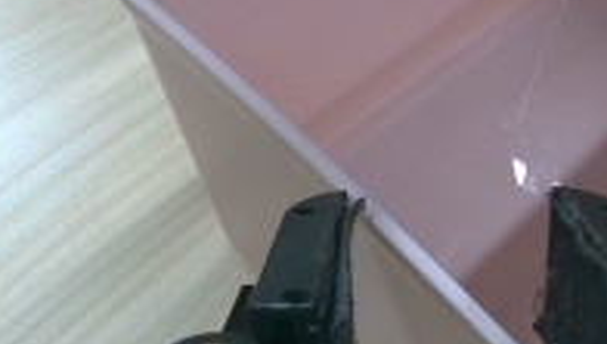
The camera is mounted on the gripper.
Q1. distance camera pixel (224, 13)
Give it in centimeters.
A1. 20.3

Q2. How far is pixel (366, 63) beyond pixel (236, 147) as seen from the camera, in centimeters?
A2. 11.5

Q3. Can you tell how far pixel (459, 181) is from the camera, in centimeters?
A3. 25.1

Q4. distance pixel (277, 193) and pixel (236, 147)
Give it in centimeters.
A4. 1.3

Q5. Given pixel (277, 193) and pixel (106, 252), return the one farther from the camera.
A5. pixel (106, 252)

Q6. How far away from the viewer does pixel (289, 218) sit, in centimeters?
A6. 9.2

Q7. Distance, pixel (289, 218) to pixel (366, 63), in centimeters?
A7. 17.8

